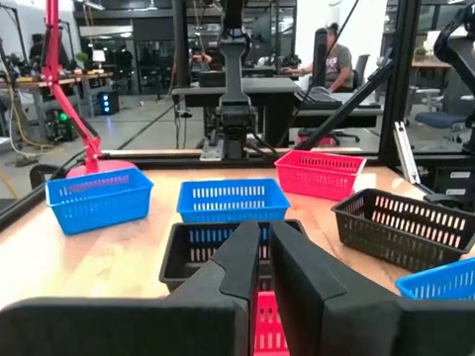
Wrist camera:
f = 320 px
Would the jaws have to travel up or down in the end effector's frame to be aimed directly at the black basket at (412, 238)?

down

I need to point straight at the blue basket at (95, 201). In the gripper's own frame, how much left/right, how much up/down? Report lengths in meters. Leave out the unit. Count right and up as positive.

[-0.211, -0.133]

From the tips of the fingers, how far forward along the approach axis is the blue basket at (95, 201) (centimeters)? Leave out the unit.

33.5

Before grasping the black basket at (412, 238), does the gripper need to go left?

No.

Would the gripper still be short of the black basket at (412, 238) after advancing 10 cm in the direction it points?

Yes.

